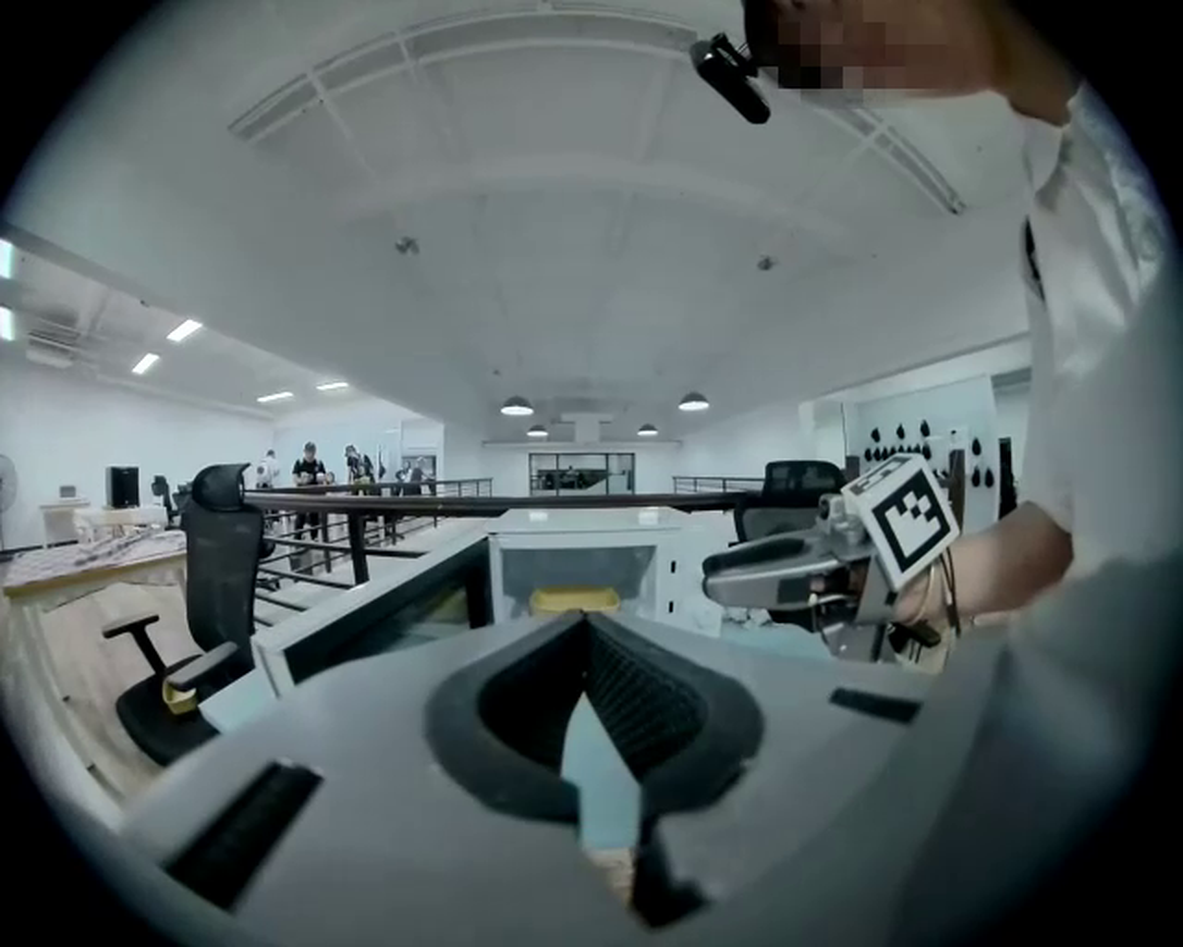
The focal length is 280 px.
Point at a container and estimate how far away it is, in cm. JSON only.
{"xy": [575, 602], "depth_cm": 55.5}
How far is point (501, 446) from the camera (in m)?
7.573
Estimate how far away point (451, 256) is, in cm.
228.3
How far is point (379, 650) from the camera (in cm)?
19.0
